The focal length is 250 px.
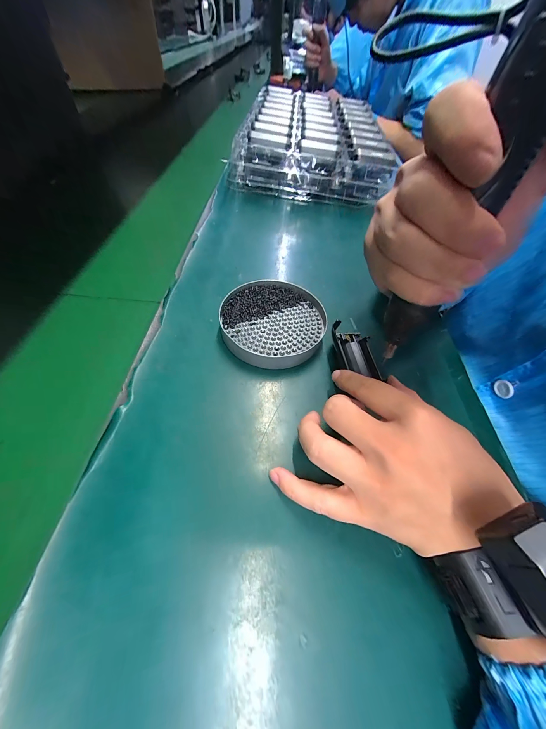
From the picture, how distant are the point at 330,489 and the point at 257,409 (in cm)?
9.1

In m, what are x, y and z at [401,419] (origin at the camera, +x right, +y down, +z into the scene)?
(0.078, 0.033, 0.155)

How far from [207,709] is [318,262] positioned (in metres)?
0.42

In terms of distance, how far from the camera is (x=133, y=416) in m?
0.22

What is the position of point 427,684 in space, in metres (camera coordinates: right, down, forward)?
(0.089, 0.183, 0.145)

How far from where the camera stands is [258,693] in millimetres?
135

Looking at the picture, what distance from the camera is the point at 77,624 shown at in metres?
0.14

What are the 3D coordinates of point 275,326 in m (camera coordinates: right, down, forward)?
(0.003, -0.042, 0.278)

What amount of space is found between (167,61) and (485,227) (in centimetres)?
203.6

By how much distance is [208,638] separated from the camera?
0.15 meters

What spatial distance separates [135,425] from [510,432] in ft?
1.18

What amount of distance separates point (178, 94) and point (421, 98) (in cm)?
84.1

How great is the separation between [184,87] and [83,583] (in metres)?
1.47

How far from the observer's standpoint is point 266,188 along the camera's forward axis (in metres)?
0.46

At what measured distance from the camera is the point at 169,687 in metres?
0.14

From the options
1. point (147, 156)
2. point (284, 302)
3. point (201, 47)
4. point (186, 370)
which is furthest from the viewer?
point (201, 47)

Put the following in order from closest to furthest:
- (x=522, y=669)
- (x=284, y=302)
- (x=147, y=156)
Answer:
(x=522, y=669) → (x=284, y=302) → (x=147, y=156)

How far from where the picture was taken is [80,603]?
145 mm

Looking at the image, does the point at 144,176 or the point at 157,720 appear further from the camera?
the point at 144,176

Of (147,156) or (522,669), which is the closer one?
(522,669)

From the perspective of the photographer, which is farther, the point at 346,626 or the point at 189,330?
the point at 189,330

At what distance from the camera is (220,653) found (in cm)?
14.4

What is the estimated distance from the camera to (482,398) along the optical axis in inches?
11.45
